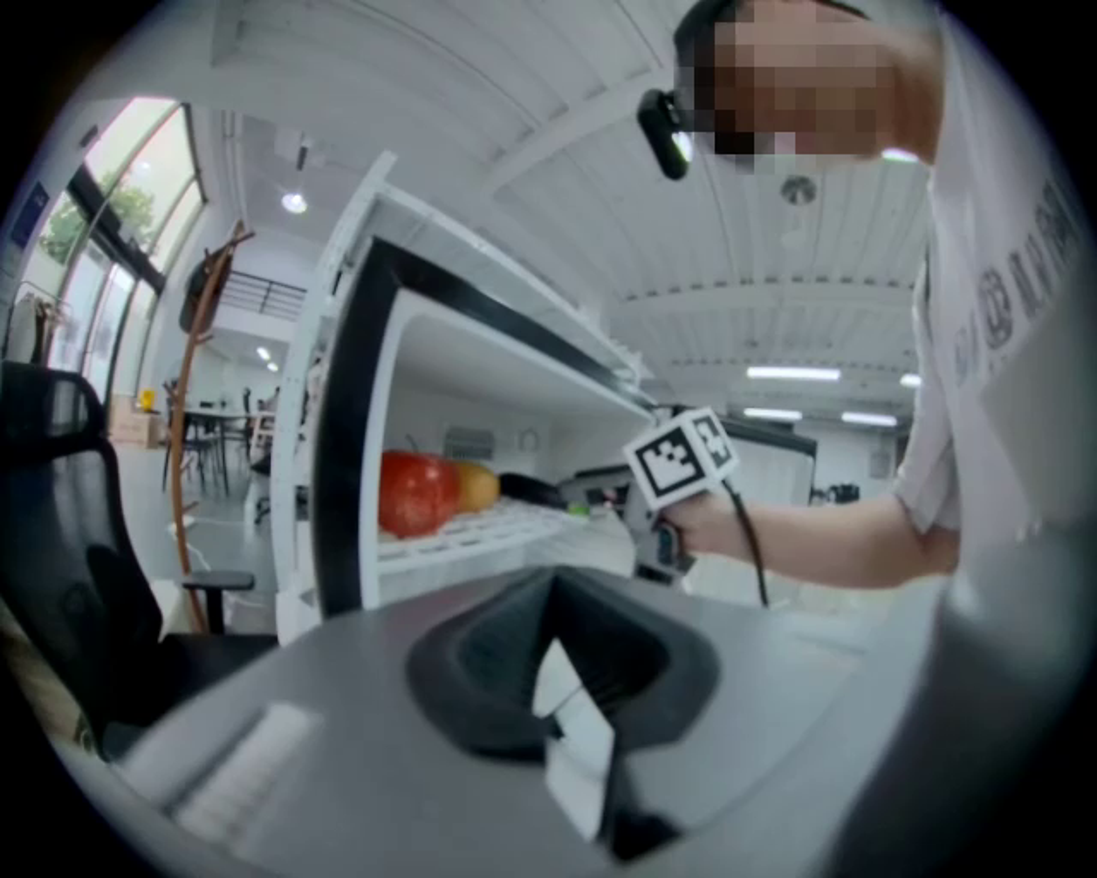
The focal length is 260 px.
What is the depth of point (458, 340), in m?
0.151
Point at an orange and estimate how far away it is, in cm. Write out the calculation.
Location: (477, 489)
Edge pixels: (476, 464), (480, 512)
Apparent size = √((480 - 476)² + (512 - 464)²) = 48 px
Actual size ≈ 5.3 cm
Depth = focal length × actual size / apparent size = 260 × 5.3 / 48 = 28.7 cm
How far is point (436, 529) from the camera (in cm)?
20.0
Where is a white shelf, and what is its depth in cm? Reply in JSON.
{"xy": [456, 534], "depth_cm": 21.8}
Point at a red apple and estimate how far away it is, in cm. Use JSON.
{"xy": [419, 493], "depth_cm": 18.0}
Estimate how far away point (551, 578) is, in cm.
10.0
